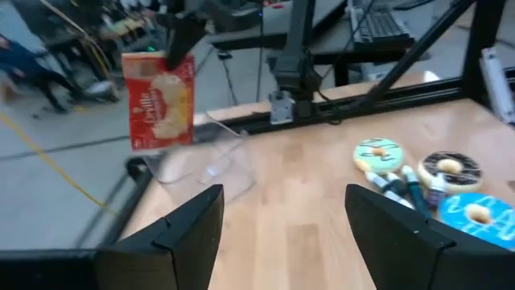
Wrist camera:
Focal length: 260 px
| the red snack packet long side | 15.0 cm. |
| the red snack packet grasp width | 9.7 cm. |
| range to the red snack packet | 40.7 cm. |
